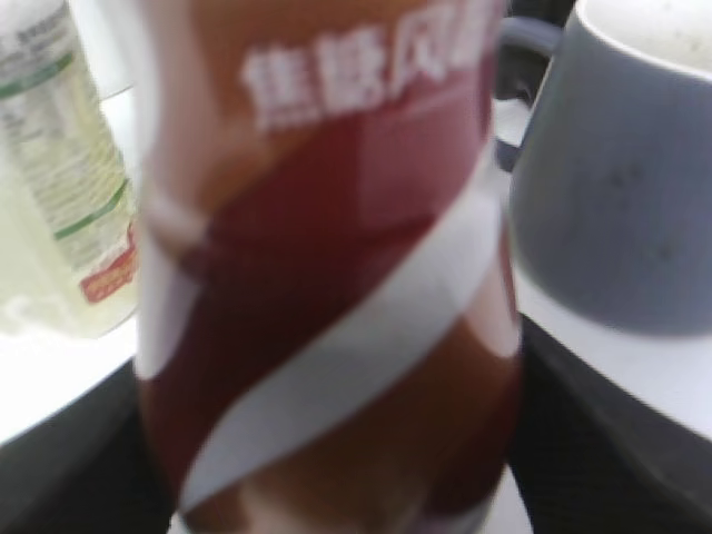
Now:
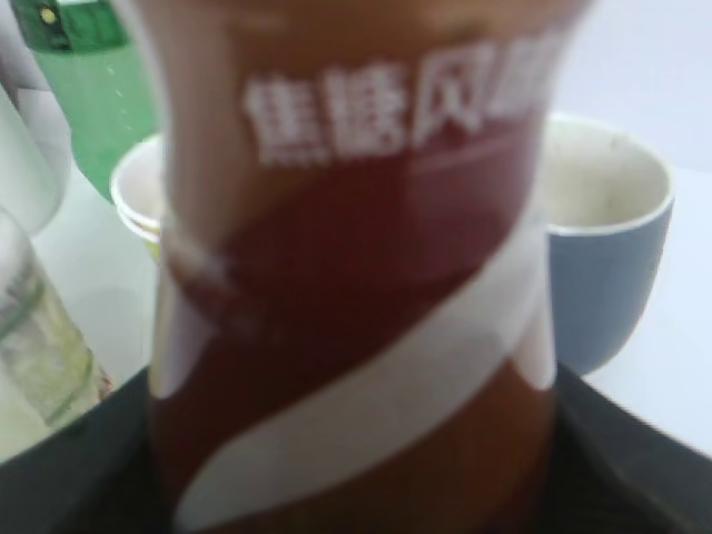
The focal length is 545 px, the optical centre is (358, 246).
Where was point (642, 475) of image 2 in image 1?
on the gripper
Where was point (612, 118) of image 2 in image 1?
out of view
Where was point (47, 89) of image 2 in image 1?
out of view
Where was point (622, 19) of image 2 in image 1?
out of view
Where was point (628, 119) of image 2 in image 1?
out of view
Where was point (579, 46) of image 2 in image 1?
out of view
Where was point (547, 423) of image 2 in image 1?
on the gripper
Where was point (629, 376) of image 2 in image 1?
out of view
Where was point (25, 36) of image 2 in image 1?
out of view
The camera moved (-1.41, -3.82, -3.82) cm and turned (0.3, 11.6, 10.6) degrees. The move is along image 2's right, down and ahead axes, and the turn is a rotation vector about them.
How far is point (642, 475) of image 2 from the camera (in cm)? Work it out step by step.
Match in image 1: it moves with the camera, so can't triangulate
Estimated depth ≈ 6.5 cm
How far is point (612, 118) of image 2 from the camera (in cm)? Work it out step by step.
Match in image 1: out of view, so can't triangulate
Estimated depth ≈ 32.3 cm
